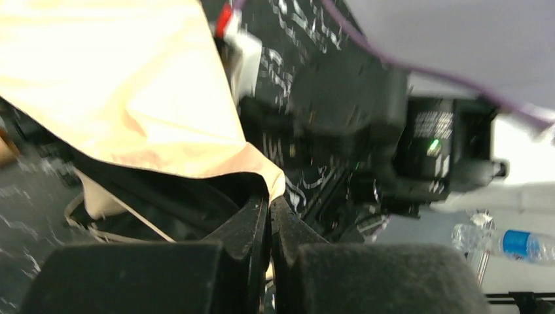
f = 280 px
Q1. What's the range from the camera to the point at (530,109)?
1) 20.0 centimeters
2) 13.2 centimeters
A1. 1)

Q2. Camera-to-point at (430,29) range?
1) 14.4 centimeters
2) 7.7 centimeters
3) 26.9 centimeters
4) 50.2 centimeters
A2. 4)

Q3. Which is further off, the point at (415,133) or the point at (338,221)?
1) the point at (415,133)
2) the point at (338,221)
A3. 2)

